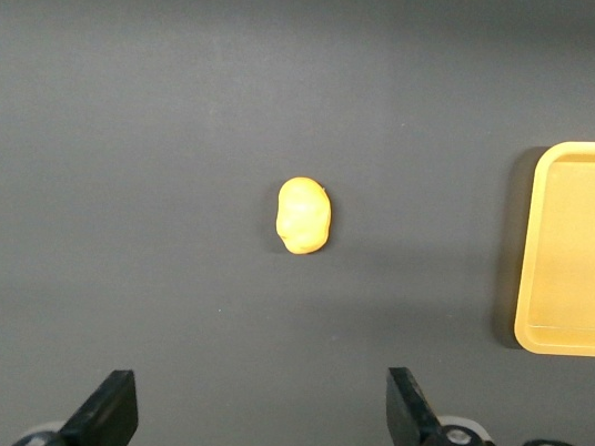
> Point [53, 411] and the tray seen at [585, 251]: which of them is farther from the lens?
point [53, 411]
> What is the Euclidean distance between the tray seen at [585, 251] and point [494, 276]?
4 in
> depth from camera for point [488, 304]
22 in
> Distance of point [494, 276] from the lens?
22 in
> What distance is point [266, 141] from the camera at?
21 in
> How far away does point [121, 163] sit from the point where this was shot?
22 in
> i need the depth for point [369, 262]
22 in
